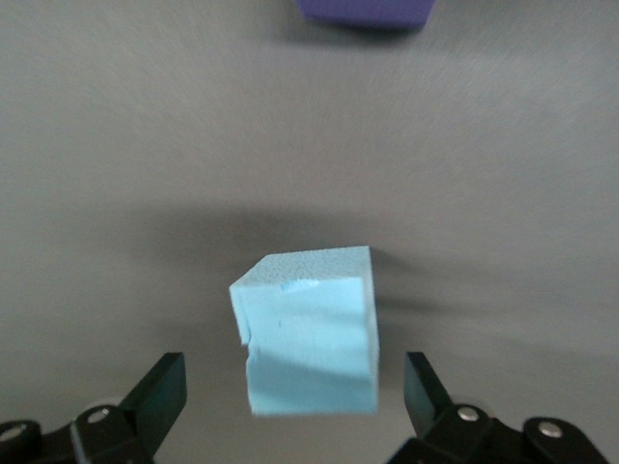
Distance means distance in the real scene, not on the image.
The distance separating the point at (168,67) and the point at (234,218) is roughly 0.092 meters.
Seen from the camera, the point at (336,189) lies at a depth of 0.208 meters.
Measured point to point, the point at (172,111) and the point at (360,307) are 0.157 meters apart.
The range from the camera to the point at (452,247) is 0.205 meters.
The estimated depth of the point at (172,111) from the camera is 0.213 meters.
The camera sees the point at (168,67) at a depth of 0.208 meters.
